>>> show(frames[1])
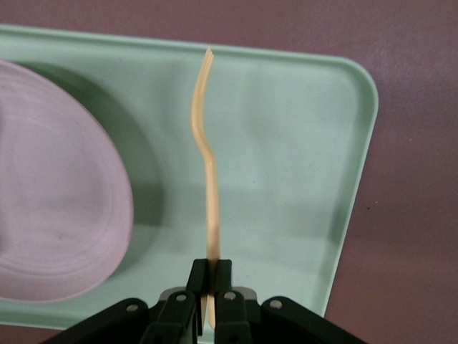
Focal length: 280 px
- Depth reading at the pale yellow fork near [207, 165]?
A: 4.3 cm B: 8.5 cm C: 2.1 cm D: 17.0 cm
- D
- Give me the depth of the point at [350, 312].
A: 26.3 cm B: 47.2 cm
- A
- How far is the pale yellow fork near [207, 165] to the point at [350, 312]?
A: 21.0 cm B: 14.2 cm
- A
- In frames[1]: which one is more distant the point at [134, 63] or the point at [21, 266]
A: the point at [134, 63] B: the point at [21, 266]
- B
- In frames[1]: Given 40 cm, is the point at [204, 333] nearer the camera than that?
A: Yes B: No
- A
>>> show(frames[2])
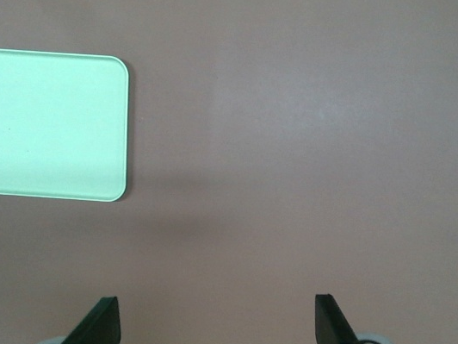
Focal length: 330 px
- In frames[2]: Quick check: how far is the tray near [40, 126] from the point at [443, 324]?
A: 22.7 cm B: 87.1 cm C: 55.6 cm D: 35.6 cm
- B
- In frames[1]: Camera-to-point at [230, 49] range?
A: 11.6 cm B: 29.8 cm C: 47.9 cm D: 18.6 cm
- D
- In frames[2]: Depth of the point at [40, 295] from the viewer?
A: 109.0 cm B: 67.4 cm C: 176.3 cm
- B
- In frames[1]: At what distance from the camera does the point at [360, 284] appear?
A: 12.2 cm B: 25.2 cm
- B
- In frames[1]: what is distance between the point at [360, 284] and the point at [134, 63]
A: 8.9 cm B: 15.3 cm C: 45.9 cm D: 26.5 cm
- D
